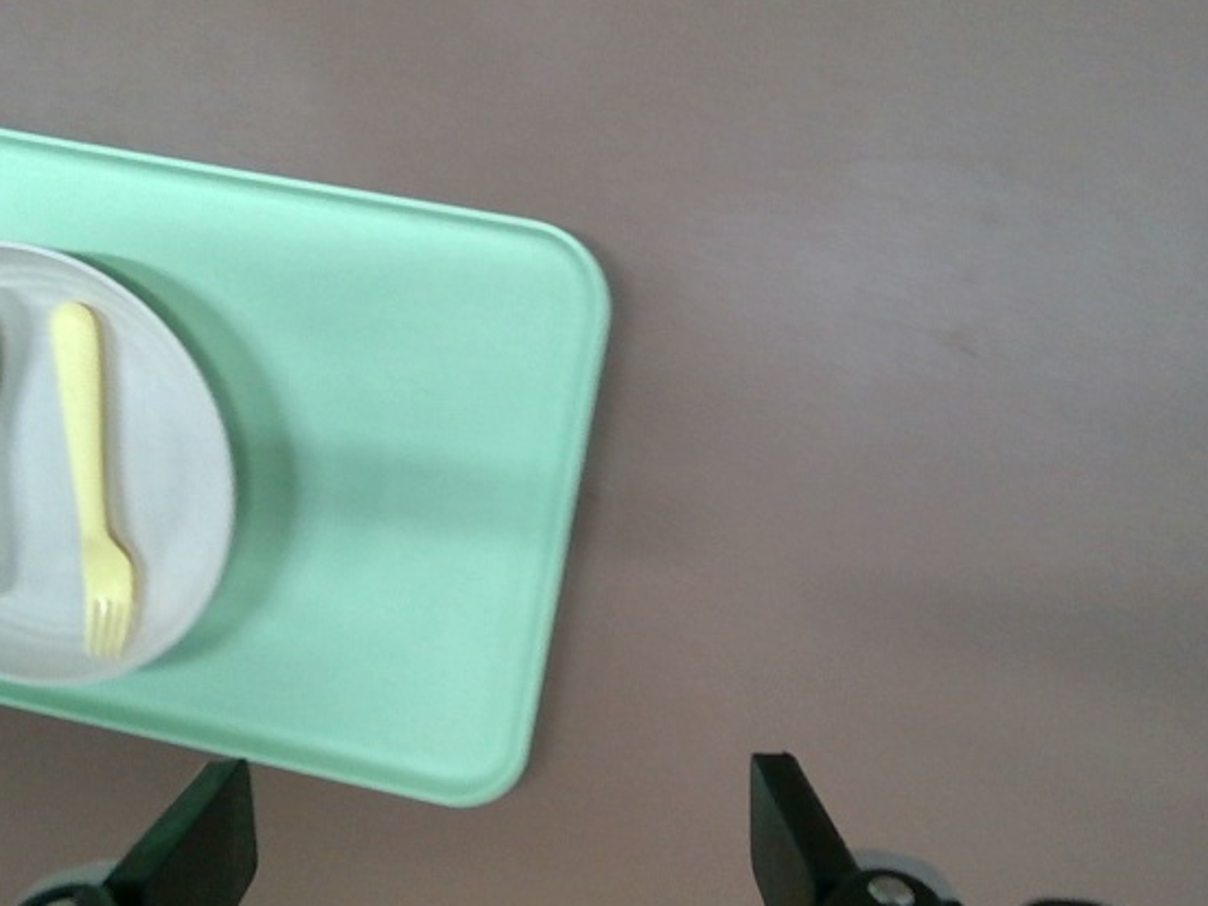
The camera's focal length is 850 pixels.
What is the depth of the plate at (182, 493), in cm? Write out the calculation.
Physical size ≈ 20.1 cm
Edges: (44, 250), (44, 683)
Apparent size = 683 - 250 = 433 px
Depth = focal length × physical size / apparent size = 850 × 20.1 / 433 = 39.5 cm
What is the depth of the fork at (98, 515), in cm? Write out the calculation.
Physical size ≈ 16.4 cm
Edges: (75, 304), (115, 660)
Apparent size = √((115 - 75)² + (660 - 304)²) = 358 px
Depth = focal length × physical size / apparent size = 850 × 16.4 / 358 = 38.9 cm
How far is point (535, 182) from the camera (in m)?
0.341
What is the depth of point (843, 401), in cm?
34.6
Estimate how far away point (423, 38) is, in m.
0.335
